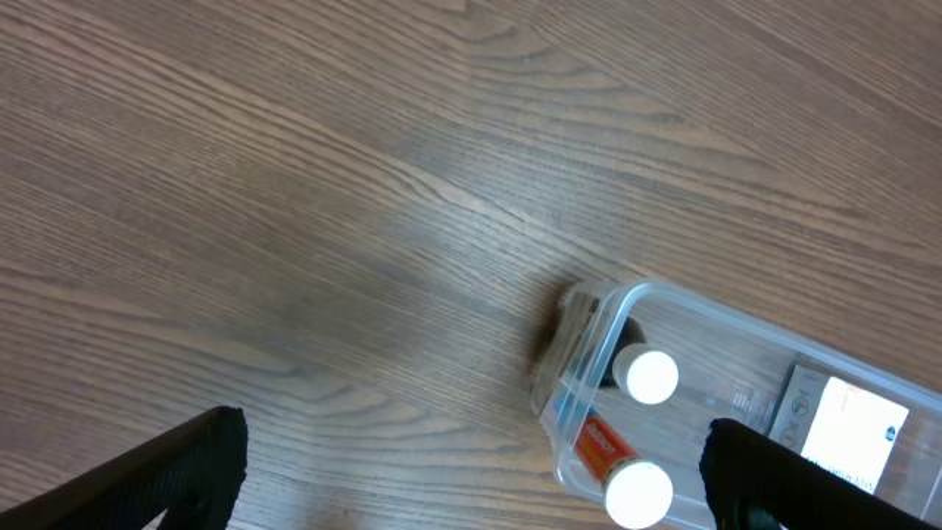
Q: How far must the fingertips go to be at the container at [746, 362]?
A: 0.380 m.
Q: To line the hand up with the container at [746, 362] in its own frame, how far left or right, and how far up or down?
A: Right 0.228 m; down 0.174 m.
